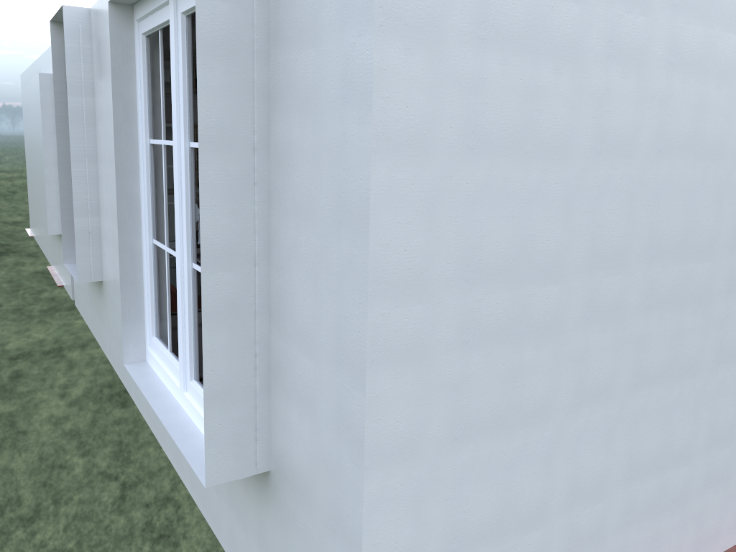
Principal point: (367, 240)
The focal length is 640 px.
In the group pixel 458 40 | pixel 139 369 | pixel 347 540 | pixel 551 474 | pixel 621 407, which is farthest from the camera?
pixel 139 369

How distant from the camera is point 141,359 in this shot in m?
3.70

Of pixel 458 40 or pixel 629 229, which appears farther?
pixel 629 229

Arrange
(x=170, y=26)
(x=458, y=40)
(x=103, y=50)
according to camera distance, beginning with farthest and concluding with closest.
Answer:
1. (x=103, y=50)
2. (x=170, y=26)
3. (x=458, y=40)

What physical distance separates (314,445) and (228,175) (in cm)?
98

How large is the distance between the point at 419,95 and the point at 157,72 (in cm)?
221

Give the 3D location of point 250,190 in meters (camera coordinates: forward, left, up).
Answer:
(2.31, 0.43, 0.18)

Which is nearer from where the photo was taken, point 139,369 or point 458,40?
point 458,40

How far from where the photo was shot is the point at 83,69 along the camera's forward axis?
5.31 m

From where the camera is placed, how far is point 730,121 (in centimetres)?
264

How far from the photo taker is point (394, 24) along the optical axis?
5.64ft

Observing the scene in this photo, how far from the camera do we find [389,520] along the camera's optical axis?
1976 mm

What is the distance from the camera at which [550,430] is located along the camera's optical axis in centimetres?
232

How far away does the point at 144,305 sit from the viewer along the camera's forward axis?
366 cm

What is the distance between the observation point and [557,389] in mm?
2309

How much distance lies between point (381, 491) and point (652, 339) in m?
1.33

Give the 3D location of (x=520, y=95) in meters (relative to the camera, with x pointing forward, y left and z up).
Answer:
(2.00, -0.48, 0.46)

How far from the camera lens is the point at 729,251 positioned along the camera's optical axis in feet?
9.13

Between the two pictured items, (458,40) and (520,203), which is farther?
(520,203)

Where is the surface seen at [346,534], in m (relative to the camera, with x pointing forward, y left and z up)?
(2.02, 0.07, -0.93)

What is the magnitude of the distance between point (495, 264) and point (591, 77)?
0.73 meters

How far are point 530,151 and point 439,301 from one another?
0.57 m

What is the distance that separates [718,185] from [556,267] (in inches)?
38.7
